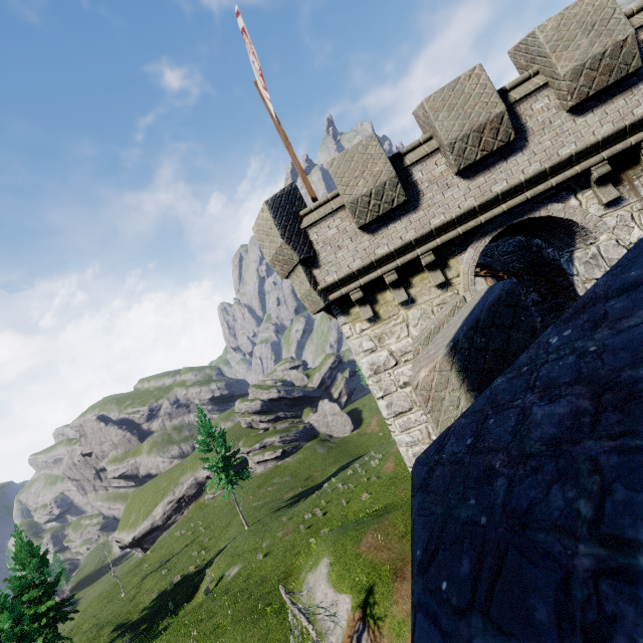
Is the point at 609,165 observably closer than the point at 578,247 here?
Yes

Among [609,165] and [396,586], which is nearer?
[609,165]

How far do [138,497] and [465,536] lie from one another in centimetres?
8228

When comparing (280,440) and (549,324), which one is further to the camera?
(280,440)

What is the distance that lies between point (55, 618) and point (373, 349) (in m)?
38.1

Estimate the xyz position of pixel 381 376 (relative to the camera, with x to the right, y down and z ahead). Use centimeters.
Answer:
(164, 150, 880)

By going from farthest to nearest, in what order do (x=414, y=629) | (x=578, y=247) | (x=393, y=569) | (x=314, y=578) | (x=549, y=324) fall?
(x=314, y=578)
(x=393, y=569)
(x=549, y=324)
(x=578, y=247)
(x=414, y=629)

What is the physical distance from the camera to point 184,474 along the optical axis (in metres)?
64.4

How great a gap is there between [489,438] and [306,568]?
87.2ft

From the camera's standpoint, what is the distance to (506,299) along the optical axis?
112 inches

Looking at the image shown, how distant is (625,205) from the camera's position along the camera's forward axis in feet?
23.6

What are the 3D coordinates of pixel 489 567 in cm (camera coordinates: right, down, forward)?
(35, 51, 66)

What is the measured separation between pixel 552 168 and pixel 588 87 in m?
1.57

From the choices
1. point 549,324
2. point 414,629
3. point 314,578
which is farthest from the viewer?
point 314,578

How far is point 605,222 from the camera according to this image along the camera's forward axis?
732 cm

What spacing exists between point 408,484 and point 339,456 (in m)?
32.4

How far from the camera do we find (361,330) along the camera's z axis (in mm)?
8898

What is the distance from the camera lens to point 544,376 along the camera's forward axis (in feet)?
3.49

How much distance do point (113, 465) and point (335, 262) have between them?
92.5m

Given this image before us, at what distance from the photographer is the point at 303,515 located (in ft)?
104

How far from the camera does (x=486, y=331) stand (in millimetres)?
2910

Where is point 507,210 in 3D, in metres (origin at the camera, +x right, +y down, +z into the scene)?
(4.36, -2.60, 7.52)

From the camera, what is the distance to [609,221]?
7297 mm
